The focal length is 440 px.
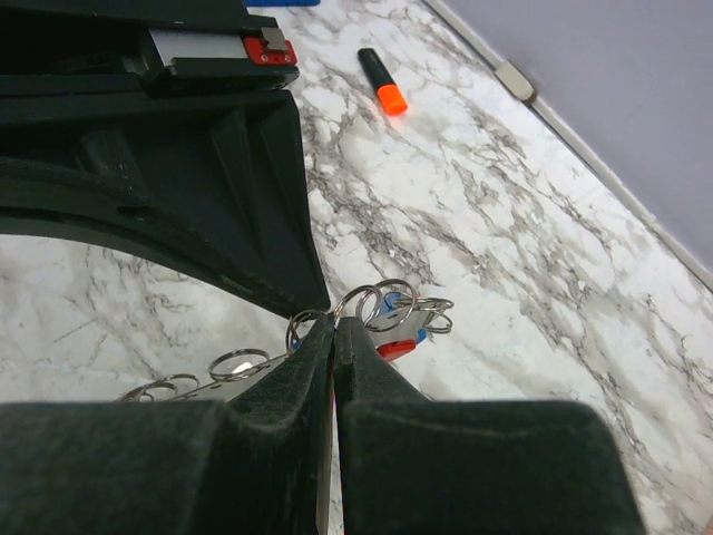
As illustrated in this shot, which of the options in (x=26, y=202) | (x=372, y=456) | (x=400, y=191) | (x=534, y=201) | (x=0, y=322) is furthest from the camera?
(x=534, y=201)

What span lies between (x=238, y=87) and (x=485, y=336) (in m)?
0.33

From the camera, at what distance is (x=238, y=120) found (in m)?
0.13

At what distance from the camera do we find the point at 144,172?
0.380 feet

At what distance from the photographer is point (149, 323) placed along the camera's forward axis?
1.110 ft

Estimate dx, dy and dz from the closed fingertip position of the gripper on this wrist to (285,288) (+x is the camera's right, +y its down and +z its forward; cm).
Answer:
(-1.8, -1.2, 0.1)

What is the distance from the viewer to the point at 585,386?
1.309 ft

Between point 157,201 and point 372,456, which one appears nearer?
point 372,456

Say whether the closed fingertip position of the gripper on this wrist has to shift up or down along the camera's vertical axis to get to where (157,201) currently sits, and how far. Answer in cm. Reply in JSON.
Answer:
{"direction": "up", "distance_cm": 3.6}

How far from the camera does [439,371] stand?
374mm

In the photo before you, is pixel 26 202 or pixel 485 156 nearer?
pixel 26 202

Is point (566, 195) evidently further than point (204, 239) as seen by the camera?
Yes

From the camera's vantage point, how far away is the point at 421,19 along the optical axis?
2.024 ft

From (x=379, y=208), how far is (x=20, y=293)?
0.31 m

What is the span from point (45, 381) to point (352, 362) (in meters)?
0.30

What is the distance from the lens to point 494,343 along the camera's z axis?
39.8 centimetres

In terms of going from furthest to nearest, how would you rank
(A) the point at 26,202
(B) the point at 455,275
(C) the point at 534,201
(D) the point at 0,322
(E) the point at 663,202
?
(E) the point at 663,202 > (C) the point at 534,201 > (B) the point at 455,275 > (D) the point at 0,322 > (A) the point at 26,202

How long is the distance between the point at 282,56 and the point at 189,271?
7.3 cm

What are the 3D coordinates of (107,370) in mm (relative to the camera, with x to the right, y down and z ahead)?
(-183, 73, 316)

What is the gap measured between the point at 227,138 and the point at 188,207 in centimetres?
2.6

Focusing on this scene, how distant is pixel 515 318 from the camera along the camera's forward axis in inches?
16.40

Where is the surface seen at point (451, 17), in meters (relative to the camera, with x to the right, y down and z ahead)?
(0.136, -0.369, 0.637)

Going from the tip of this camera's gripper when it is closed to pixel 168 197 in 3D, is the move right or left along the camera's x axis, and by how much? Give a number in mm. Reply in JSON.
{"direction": "left", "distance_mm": 46}

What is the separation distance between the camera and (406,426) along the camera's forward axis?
3.3 centimetres

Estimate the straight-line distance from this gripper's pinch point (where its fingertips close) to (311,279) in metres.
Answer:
0.02

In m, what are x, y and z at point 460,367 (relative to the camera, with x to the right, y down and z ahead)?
(0.088, 0.085, 0.380)

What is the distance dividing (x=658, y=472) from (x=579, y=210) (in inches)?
10.92
